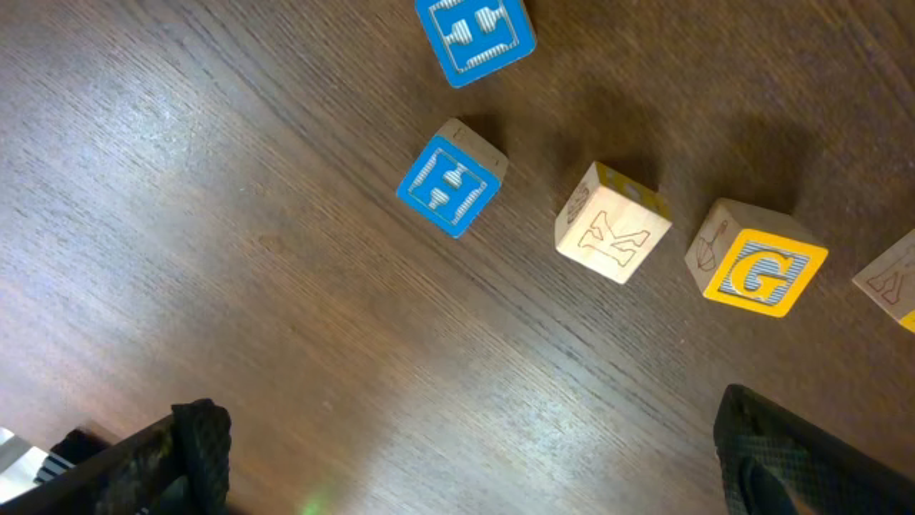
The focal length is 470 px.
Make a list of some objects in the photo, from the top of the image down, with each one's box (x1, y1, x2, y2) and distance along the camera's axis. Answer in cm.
1. blue letter block: [416, 0, 536, 87], 15.7 cm
2. wooden toy block: [397, 119, 509, 237], 17.0 cm
3. wooden toy block: [555, 163, 672, 285], 16.9 cm
4. wooden toy block: [685, 199, 828, 318], 16.4 cm

